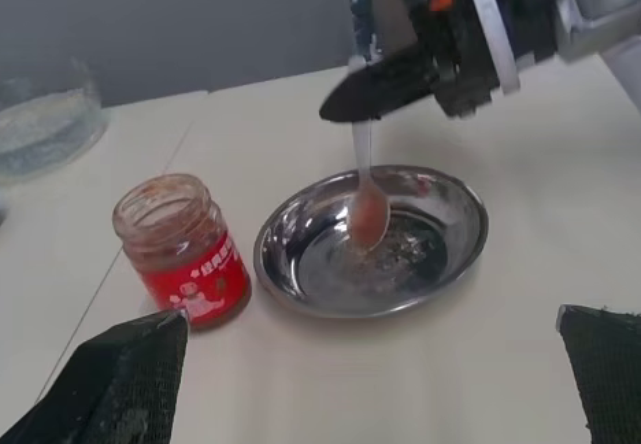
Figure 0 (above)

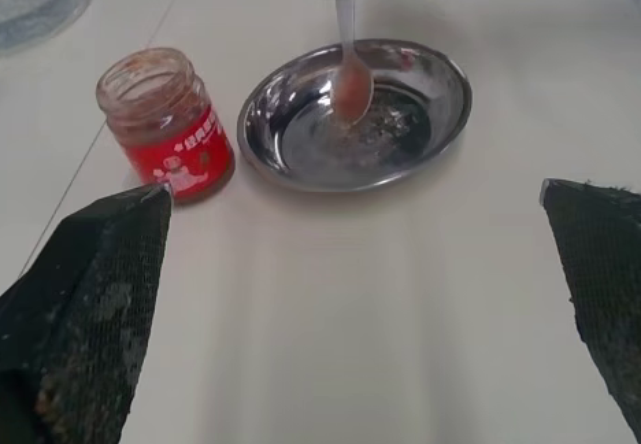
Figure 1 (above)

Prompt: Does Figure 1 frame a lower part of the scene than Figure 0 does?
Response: yes

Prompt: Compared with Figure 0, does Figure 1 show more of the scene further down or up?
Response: down

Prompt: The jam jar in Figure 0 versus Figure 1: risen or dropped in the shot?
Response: dropped

